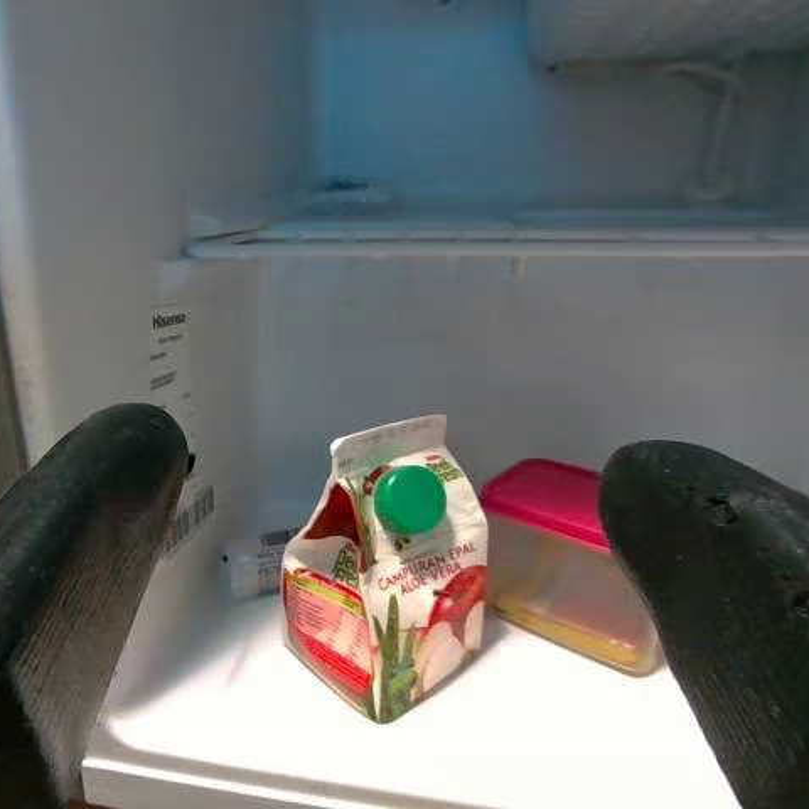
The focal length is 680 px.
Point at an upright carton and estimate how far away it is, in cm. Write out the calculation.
Pixel: (386, 565)
Edge pixels: (384, 425), (384, 722)
Size in the image = 722 - 425 = 297 px
Physical size ≈ 12.3 cm
Distance = focal length × physical size / size in the image = 680 × 12.3 / 297 = 28.2 cm
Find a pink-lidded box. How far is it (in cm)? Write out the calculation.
Pixel: (583, 562)
Edge pixels: (518, 462), (589, 658)
Size in the image = √((589 - 518)² + (658 - 462)²) = 208 px
Physical size ≈ 9.8 cm
Distance = focal length × physical size / size in the image = 680 × 9.8 / 208 = 32.0 cm
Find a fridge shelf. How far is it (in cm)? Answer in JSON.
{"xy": [508, 742], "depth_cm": 27.0}
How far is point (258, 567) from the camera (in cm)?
36.0
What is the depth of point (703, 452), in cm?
8.5
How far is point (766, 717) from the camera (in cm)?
6.6
